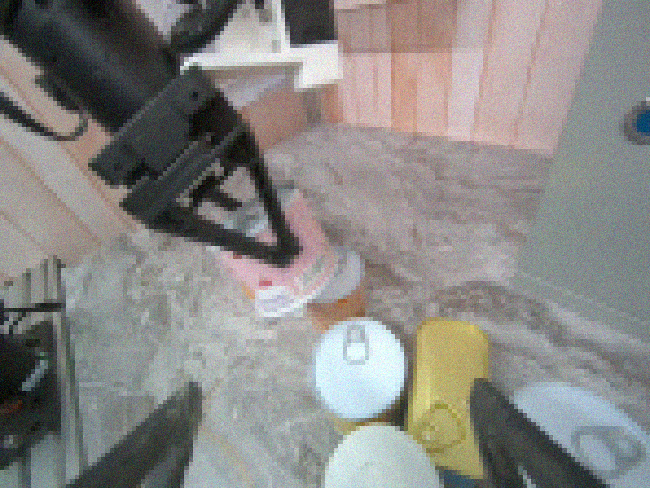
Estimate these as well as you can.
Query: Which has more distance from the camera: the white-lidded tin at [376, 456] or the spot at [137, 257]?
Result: spot at [137, 257]
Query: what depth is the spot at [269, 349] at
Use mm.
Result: 311
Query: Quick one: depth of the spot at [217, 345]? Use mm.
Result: 331
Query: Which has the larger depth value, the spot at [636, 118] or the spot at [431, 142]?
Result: spot at [431, 142]
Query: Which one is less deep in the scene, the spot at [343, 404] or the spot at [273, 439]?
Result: spot at [343, 404]
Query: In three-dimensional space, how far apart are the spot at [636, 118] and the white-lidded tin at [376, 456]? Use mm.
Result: 249
